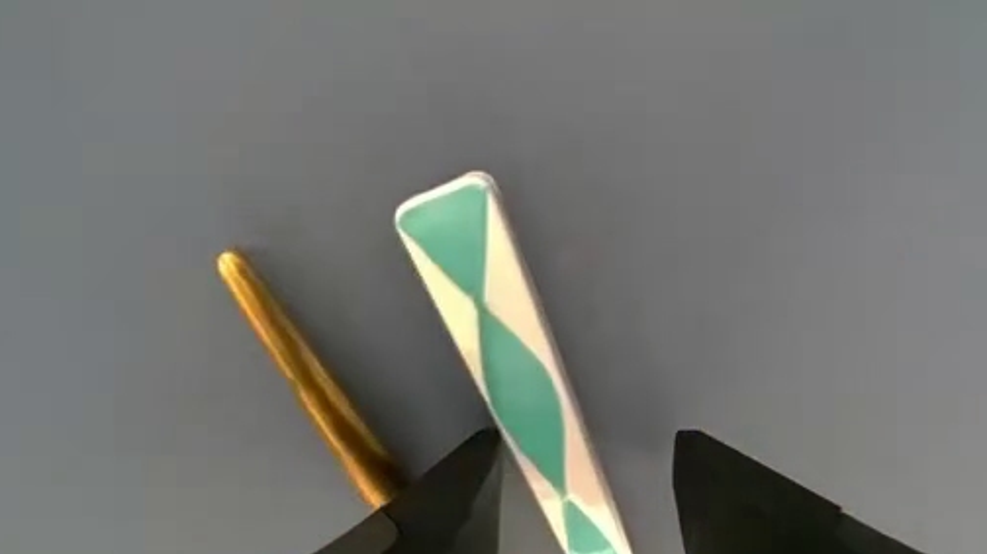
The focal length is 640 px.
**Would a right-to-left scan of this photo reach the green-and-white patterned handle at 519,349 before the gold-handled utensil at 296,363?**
yes

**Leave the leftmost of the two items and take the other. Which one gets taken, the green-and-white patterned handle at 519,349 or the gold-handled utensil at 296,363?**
the green-and-white patterned handle

